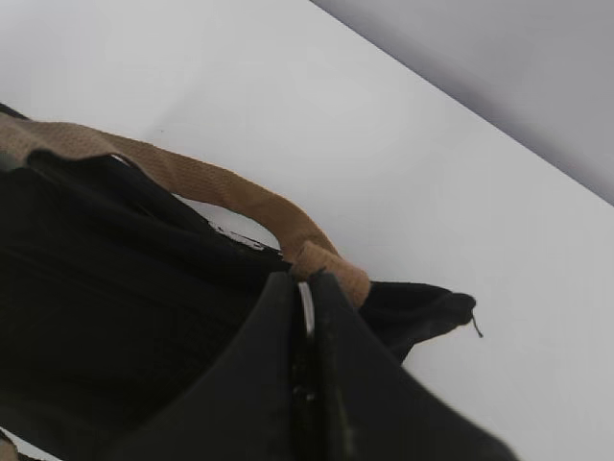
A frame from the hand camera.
> For the log: distance between point 382,207 and point 456,334, in mm? Just the number.
108
> How far from the camera would you say point 456,334 is, in mm? Just the number.
349
> What distance is there between point 512,169 and point 361,52, in mm? Just the number.
156
